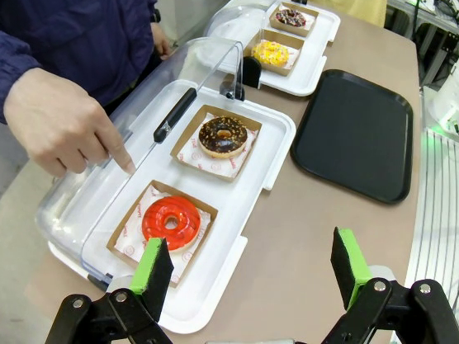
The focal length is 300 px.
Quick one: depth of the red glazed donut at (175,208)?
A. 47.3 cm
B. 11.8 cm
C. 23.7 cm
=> A. 47.3 cm
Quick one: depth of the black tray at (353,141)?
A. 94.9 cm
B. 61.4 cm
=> B. 61.4 cm
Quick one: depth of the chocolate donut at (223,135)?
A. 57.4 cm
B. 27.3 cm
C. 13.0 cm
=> A. 57.4 cm
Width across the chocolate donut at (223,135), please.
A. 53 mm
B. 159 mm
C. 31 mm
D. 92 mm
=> D. 92 mm
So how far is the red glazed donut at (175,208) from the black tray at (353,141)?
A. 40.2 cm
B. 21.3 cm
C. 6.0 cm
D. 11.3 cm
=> A. 40.2 cm
